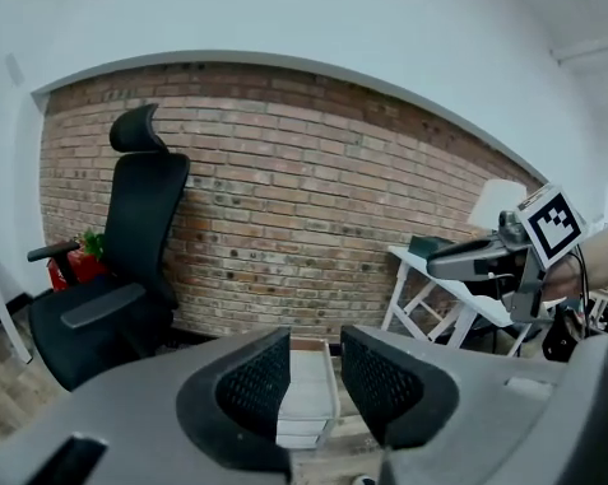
**Which is closer to where the photo was taken from, point (358, 295) or point (149, 159)?**
point (149, 159)

**Which is nearer to us in this shot, point (228, 177) or point (196, 339)?**
point (228, 177)

**Distance of point (210, 107) from the lens? [centimetres]**
68.8 cm

**Give the depth of point (374, 317) relative to the camera. [centimetres]**
107.5 cm

**What is the depth value of point (212, 318)? [centimetres]**
98.7 cm

